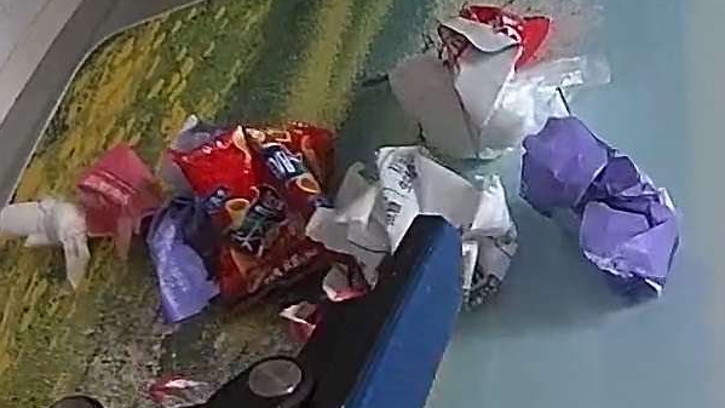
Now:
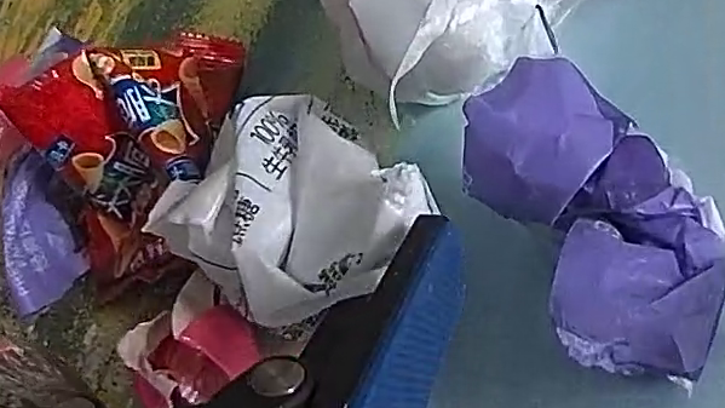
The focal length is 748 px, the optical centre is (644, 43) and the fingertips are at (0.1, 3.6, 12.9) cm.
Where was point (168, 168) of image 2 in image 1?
[311, 203]
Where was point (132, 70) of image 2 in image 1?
[274, 141]
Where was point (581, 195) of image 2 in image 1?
[591, 187]
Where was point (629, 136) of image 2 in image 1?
[616, 157]
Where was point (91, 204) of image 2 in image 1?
[228, 240]
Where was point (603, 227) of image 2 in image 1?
[604, 206]
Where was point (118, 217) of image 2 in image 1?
[248, 250]
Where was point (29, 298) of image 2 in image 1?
[179, 312]
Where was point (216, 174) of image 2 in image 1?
[356, 199]
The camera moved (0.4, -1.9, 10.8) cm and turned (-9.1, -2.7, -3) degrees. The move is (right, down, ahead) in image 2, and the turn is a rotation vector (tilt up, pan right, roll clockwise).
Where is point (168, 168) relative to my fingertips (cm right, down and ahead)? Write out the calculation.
Match in image 1: (311, 203)
Lens distortion: too large to triangulate
Depth by eye ≈ 15.4 cm
Right of the camera ≈ -11.6 cm
Down from the camera ≈ 3.1 cm
Offset = (right, down, depth) - fingertips = (-11.6, 3.1, 15.4) - (0.1, 3.6, 12.9) = (-11.7, -0.5, 2.5) cm
If I closed now, would that point be between the fingertips? no
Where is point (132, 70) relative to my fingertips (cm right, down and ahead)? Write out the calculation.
Match in image 1: (274, 141)
Lens distortion: too large to triangulate
Depth by eye ≈ 16.3 cm
Right of the camera ≈ -13.5 cm
Down from the camera ≈ 0.7 cm
Offset = (right, down, depth) - fingertips = (-13.5, 0.7, 16.3) - (0.1, 3.6, 12.9) = (-13.6, -2.9, 3.4) cm
If I closed now, would that point be between the fingertips? no
